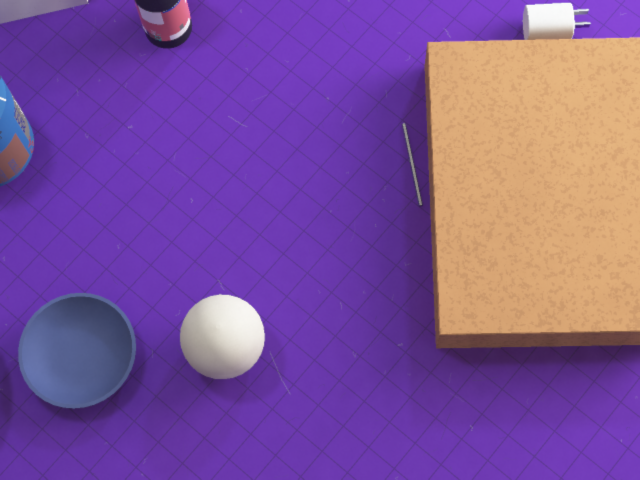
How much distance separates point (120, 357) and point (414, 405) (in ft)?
0.788

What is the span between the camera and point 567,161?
3.416 ft

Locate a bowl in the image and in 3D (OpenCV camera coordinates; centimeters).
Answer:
(77, 350), at (-19.7, 9.0, 104.5)

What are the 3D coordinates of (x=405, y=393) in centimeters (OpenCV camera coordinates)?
(6.9, 12.3, 103.2)

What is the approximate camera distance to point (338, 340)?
1.047 metres

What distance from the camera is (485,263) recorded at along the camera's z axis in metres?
1.016

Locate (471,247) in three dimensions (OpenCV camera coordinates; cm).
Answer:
(12.0, 0.6, 102.0)

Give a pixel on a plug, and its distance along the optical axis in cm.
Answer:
(551, 21), 109.8 cm

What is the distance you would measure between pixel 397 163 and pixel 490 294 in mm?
153

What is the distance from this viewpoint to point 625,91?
105.9 centimetres

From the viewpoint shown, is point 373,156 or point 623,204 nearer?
point 623,204

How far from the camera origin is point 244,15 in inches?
44.92

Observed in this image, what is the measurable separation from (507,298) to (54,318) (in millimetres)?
366

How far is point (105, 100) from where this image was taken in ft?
3.669

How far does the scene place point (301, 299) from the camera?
1058 mm

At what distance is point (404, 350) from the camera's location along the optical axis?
3.421ft

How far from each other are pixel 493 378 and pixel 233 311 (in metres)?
0.218

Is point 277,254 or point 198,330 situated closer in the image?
point 198,330
